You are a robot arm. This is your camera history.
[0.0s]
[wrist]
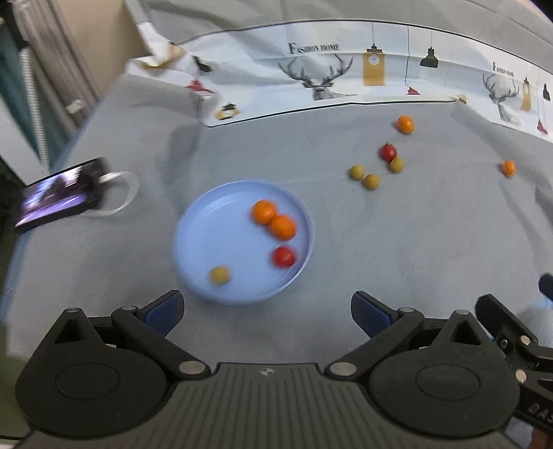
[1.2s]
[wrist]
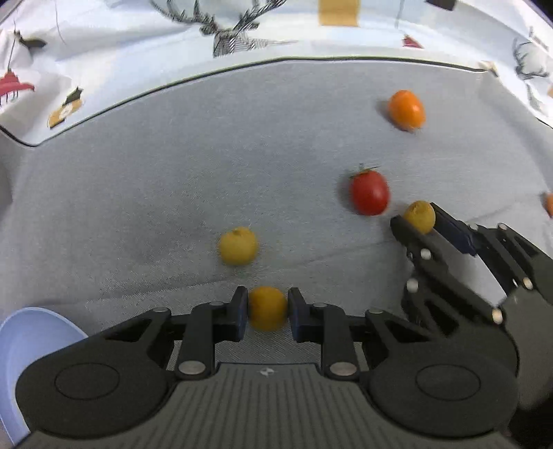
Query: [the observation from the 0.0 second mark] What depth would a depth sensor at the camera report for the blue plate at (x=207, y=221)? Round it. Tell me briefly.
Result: Approximately 39 centimetres.
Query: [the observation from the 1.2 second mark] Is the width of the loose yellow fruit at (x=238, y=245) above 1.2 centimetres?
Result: Yep
